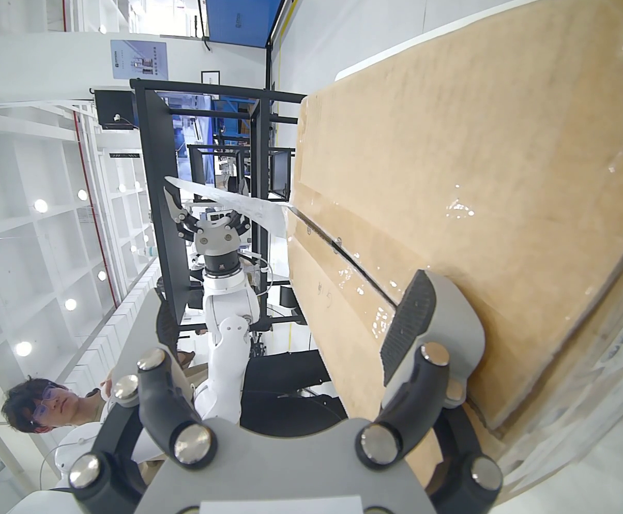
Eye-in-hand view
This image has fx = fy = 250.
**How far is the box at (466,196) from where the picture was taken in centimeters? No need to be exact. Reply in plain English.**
10 centimetres or so.

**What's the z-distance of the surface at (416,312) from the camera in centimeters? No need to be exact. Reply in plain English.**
9 centimetres.

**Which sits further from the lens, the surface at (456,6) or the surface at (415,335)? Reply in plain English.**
Looks like the surface at (456,6).

